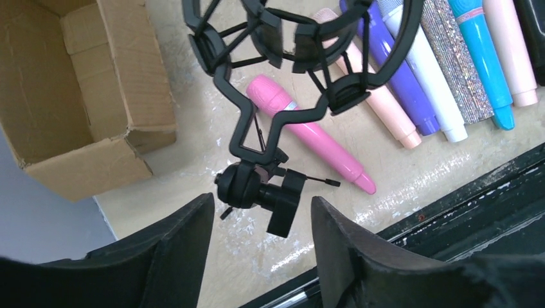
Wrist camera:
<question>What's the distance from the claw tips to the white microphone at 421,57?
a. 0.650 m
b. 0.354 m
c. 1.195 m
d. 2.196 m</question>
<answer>b</answer>
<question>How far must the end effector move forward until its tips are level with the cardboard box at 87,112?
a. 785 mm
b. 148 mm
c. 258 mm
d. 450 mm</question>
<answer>c</answer>
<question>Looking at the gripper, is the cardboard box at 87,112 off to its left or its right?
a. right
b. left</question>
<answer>b</answer>
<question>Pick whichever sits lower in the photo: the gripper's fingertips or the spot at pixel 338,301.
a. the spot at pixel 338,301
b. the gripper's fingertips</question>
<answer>a</answer>
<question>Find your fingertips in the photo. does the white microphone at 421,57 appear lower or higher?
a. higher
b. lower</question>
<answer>a</answer>
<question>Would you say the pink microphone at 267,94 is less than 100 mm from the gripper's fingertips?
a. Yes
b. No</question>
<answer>b</answer>
